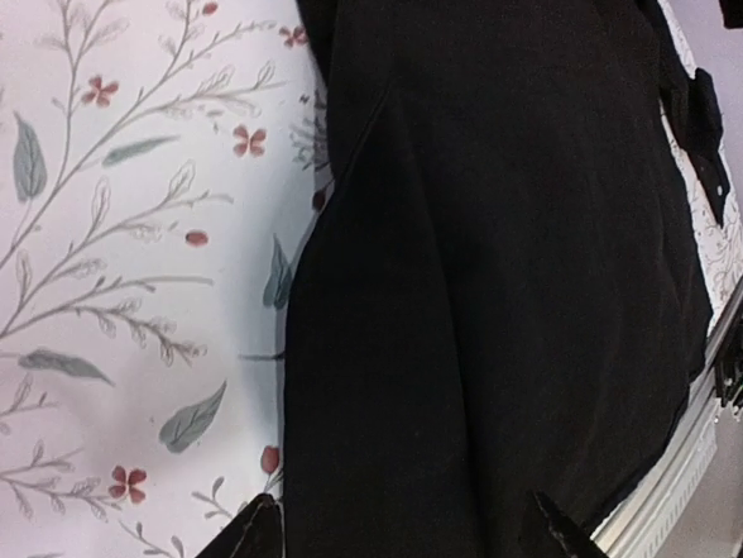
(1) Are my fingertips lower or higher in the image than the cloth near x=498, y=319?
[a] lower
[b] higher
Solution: [a]
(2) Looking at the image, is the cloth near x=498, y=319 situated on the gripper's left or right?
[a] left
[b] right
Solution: [b]
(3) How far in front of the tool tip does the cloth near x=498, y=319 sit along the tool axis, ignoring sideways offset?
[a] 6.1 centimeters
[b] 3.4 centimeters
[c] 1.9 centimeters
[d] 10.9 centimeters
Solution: [d]
